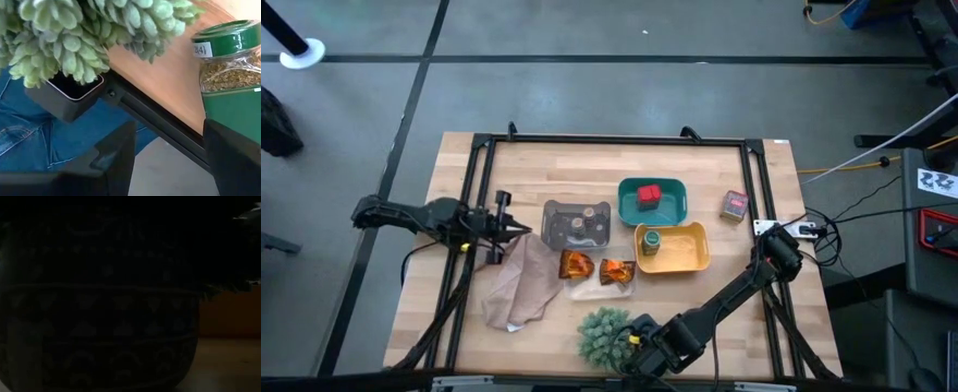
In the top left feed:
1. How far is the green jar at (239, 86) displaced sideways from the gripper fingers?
41 mm right
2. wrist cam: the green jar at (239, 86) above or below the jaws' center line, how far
17 mm up
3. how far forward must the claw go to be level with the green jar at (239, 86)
21 mm
